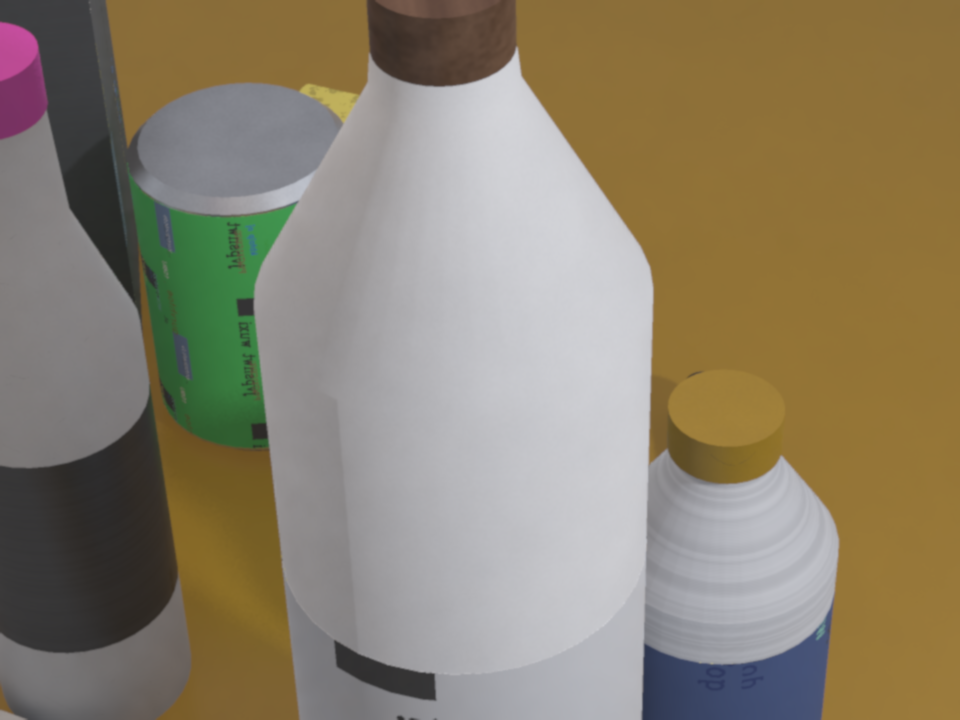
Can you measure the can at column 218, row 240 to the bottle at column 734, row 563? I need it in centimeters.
Just about 23.3 centimeters.
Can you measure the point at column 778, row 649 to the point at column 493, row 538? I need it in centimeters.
Just about 14.1 centimeters.
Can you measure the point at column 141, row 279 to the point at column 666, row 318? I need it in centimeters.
Just about 20.1 centimeters.
